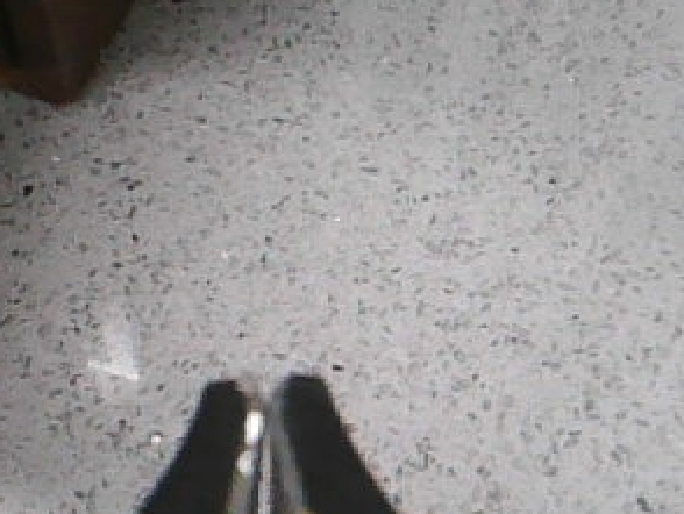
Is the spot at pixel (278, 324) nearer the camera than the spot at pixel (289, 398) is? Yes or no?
No
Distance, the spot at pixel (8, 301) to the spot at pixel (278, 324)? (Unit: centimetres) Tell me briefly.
roughly 6.6 centimetres
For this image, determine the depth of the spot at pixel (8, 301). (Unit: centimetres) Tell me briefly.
Estimated at 27.5 centimetres.
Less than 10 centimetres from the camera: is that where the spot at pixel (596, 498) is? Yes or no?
No
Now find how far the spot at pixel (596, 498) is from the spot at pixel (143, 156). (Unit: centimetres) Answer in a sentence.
I'd say 13.7 centimetres.
